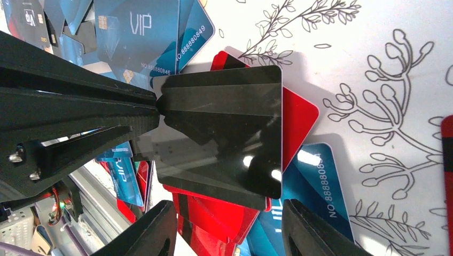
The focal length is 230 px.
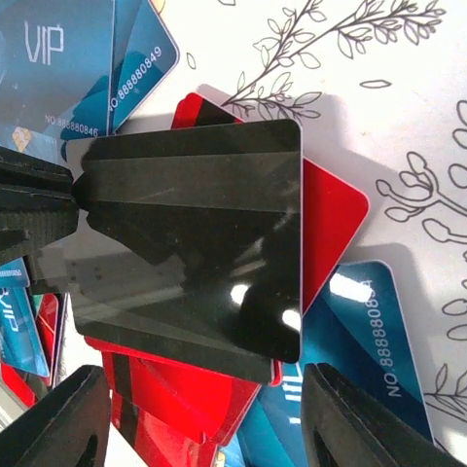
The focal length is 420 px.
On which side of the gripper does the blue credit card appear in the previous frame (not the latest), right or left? left
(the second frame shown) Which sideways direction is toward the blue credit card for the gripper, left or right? left
